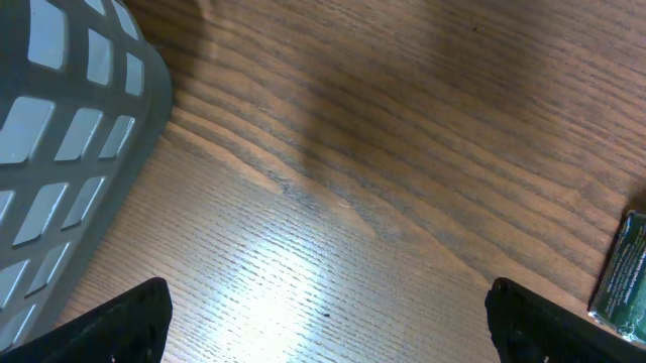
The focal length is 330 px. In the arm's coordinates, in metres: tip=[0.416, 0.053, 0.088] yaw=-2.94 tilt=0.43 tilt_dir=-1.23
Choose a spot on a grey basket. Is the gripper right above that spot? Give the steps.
Grey basket: pixel (86, 96)
Going straight down, the gripper lands at: (334, 234)
Error right in the picture ≈ -0.091 m
Error up in the picture ≈ 0.065 m
Picture right, in the arm's axes = (cos(yaw), sin(yaw)) = (cos(-2.94), sin(-2.94)) = (-0.980, -0.200)
Picture up, in the arm's axes = (-sin(yaw), cos(yaw)) = (0.200, -0.980)
Move = error right * picture right + error up * picture up = -0.091 * (-0.980, -0.200) + 0.065 * (0.200, -0.980) = (0.102, -0.046) m
Target = tip + move = (0.416, 0.053) + (0.102, -0.046) = (0.518, 0.007) m
Distance to move = sqrt(0.102^2 + (-0.046)^2) = 0.112 m
Lined up (within 0.02 m)? 0.112 >= 0.02, so no
